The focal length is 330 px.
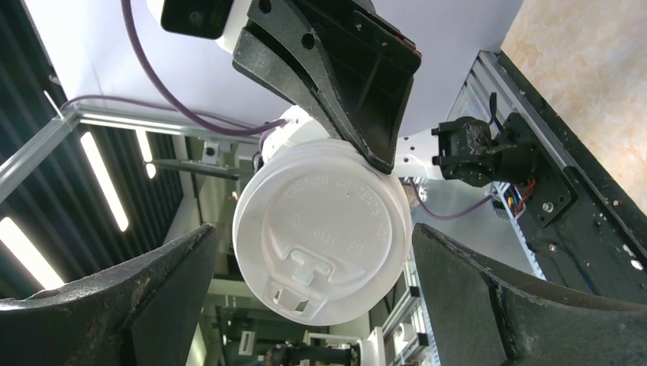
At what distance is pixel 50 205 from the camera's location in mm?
2230

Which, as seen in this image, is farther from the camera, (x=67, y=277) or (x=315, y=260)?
(x=67, y=277)

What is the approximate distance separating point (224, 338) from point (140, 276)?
5158 millimetres

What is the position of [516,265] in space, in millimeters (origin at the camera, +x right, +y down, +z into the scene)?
(294, 122, 498)

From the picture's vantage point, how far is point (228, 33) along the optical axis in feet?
0.702

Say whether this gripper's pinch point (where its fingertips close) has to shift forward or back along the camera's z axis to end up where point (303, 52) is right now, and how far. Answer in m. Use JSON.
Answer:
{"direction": "forward", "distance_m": 0.027}

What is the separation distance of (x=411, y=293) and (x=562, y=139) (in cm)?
51.8

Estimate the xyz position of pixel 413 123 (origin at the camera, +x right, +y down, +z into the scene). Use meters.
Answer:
(0.220, -0.153, 0.813)

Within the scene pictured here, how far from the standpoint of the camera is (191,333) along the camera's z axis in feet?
0.390

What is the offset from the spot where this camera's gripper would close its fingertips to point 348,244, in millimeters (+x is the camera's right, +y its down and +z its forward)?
(16, 8, 12)

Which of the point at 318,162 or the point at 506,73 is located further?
the point at 506,73

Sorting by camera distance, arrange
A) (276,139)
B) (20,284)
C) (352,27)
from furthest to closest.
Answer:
(20,284)
(276,139)
(352,27)

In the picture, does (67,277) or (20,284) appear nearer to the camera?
(20,284)

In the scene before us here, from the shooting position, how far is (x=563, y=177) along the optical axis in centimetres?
42.7

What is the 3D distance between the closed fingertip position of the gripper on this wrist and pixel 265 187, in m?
0.030

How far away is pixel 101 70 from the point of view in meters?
0.746

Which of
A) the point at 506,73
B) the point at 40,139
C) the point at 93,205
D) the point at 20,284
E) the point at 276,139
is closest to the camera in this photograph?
the point at 276,139

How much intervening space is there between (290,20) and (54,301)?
0.527ft

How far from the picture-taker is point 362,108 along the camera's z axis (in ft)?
0.562

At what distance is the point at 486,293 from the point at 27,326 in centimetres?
9.5

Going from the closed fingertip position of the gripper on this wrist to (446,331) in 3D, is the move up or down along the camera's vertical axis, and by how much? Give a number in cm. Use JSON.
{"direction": "down", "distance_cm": 2.9}

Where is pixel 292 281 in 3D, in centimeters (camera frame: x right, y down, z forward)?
(-1.6, 4.9, 16.6)

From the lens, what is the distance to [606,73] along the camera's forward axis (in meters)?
0.390

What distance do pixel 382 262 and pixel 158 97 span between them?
2.626ft

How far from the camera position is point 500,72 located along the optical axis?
615 millimetres

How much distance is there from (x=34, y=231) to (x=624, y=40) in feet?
9.360

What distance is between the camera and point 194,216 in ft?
15.464
